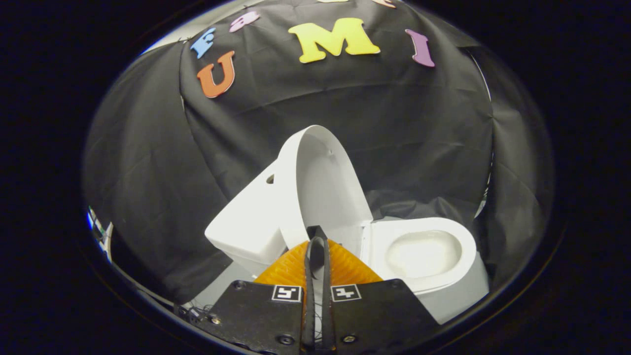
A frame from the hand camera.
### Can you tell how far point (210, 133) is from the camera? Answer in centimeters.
About 86.0 centimeters.

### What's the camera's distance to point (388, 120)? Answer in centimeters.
74.1 centimeters from the camera.

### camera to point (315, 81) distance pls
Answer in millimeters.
643 millimeters or so.

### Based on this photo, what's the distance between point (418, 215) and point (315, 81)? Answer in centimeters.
The distance is about 117.9 centimeters.

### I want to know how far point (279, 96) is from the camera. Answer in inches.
28.0 inches or so.

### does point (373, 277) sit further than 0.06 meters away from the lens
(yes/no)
yes

